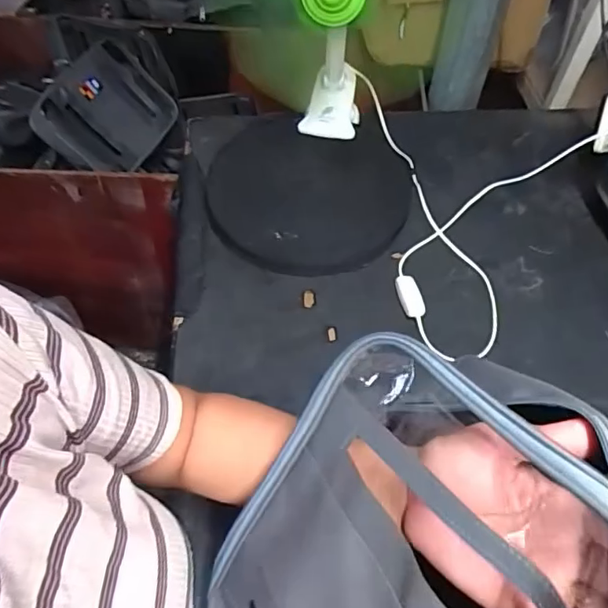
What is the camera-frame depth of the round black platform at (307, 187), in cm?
71.5
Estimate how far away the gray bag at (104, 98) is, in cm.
114.2
